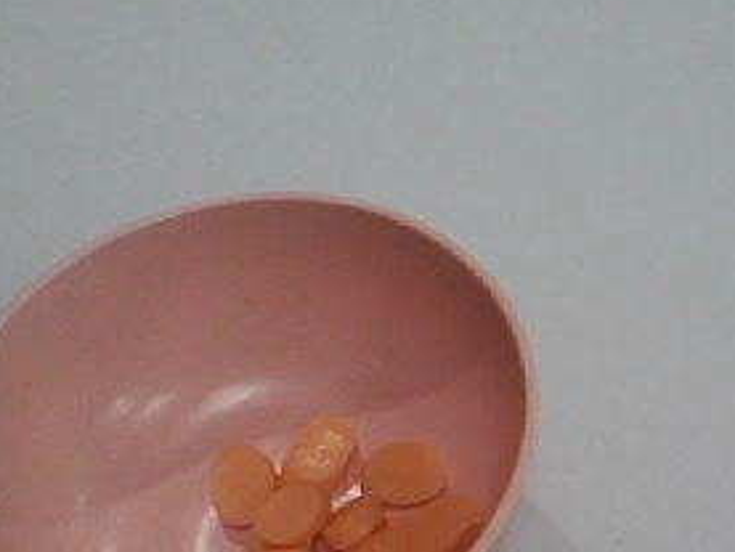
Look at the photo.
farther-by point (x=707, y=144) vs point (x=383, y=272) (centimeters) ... 6.9
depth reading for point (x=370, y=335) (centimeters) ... 35.3
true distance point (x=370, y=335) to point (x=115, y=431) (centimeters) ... 7.0
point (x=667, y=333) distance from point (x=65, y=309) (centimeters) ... 16.2
